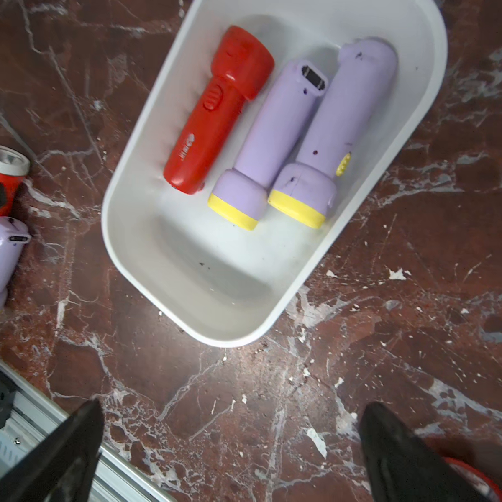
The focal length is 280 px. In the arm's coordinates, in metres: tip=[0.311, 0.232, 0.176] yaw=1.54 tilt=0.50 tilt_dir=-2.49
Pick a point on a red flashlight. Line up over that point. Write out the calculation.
Red flashlight: at (242, 63)
Where the gripper would land: (279, 319)
Error right in the image: about -0.034 m
Error up in the image: about 0.169 m
Image right, in the arm's axes = (cos(yaw), sin(yaw)) = (cos(1.54), sin(1.54)) = (0.031, 1.000)
Image up, in the arm's axes = (-sin(yaw), cos(yaw)) = (-1.000, 0.031)
Move = error right * image right + error up * image up = -0.034 * (0.031, 1.000) + 0.169 * (-1.000, 0.031) = (-0.170, -0.029) m
Goal = tip + move = (0.311, 0.232) + (-0.170, -0.029) = (0.141, 0.203) m
Length of the move = sqrt((-0.170)^2 + (-0.029)^2) = 0.172 m
Lined up before moving (within 0.02 m)? 0.172 >= 0.02, so no
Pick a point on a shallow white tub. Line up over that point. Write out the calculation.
Shallow white tub: at (223, 276)
Where the gripper would land: (279, 319)
Error right in the image: about -0.065 m
Error up in the image: about 0.014 m
Image right, in the arm's axes = (cos(yaw), sin(yaw)) = (cos(1.54), sin(1.54)) = (0.031, 1.000)
Image up, in the arm's axes = (-sin(yaw), cos(yaw)) = (-1.000, 0.031)
Move = error right * image right + error up * image up = -0.065 * (0.031, 1.000) + 0.014 * (-1.000, 0.031) = (-0.016, -0.065) m
Goal = tip + move = (0.311, 0.232) + (-0.016, -0.065) = (0.295, 0.167) m
Length of the move = sqrt((-0.016)^2 + (-0.065)^2) = 0.067 m
Lined up before moving (within 0.02 m)? 0.067 >= 0.02, so no
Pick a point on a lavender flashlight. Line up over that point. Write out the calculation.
Lavender flashlight: at (239, 194)
Where the gripper would land: (279, 319)
Error right in the image: about -0.036 m
Error up in the image: about 0.081 m
Image right, in the arm's axes = (cos(yaw), sin(yaw)) = (cos(1.54), sin(1.54)) = (0.031, 1.000)
Image up, in the arm's axes = (-sin(yaw), cos(yaw)) = (-1.000, 0.031)
Move = error right * image right + error up * image up = -0.036 * (0.031, 1.000) + 0.081 * (-1.000, 0.031) = (-0.082, -0.033) m
Goal = tip + move = (0.311, 0.232) + (-0.082, -0.033) = (0.229, 0.199) m
Length of the move = sqrt((-0.082)^2 + (-0.033)^2) = 0.088 m
Lined up before moving (within 0.02 m)? 0.088 >= 0.02, so no
